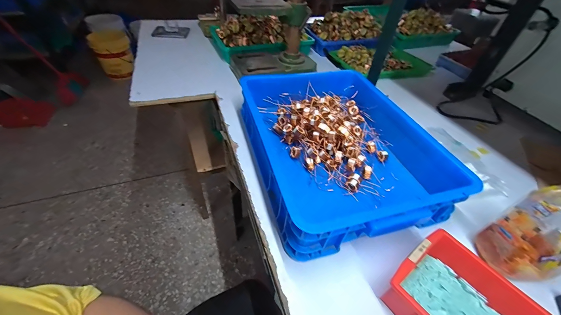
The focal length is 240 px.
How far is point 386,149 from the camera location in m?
0.536

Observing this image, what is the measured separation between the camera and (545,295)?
13.96 inches

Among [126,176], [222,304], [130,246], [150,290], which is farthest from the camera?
[126,176]

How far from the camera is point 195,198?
1259 millimetres

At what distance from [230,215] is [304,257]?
0.876m

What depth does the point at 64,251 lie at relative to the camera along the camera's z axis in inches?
40.15

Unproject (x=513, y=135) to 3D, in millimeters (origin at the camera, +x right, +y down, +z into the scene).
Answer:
(638, -60, 645)

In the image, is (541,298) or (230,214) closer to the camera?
(541,298)

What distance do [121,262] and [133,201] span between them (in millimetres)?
307

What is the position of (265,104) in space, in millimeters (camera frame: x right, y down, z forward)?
(-38, -138, 613)

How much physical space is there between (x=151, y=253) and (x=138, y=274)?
0.300 feet

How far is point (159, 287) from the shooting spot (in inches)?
37.59

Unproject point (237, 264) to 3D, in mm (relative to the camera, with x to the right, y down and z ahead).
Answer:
(-188, 472, 1043)

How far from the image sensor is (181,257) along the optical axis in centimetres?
104.7

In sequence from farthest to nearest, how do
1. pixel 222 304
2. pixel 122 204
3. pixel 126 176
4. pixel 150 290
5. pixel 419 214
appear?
pixel 126 176, pixel 122 204, pixel 150 290, pixel 222 304, pixel 419 214

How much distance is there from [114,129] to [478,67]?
6.311 feet

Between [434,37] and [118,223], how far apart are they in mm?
1709

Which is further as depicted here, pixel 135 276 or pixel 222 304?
pixel 135 276

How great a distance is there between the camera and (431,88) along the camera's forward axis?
0.794 metres

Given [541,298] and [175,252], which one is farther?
[175,252]

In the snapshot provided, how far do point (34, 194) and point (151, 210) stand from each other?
0.593 m

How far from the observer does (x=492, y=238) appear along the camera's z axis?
367 mm

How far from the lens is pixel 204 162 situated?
0.961m
